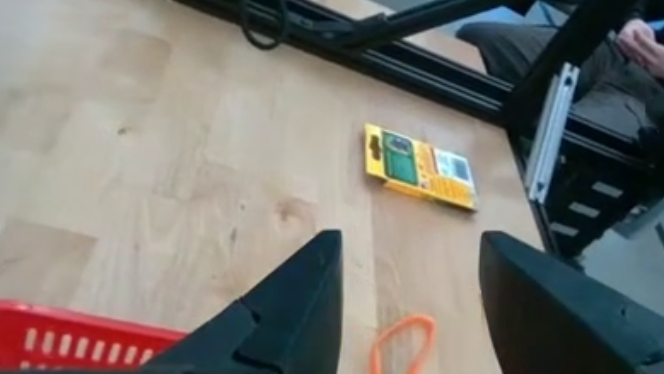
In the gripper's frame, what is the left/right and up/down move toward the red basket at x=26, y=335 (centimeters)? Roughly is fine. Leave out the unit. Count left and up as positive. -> [16, -10]
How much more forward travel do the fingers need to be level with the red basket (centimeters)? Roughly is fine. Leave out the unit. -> 10
